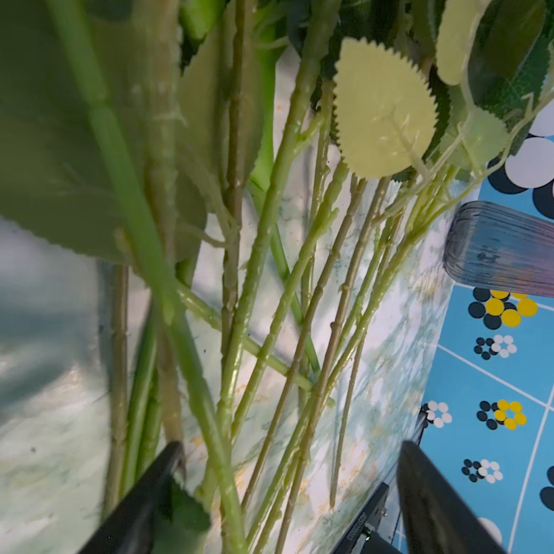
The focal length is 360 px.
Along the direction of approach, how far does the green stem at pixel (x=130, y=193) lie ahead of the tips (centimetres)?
0.9 cm
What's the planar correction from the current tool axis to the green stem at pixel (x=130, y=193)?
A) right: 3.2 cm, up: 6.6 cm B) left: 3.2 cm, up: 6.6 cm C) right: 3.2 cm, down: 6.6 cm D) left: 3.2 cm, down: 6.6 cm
B) left: 3.2 cm, up: 6.6 cm
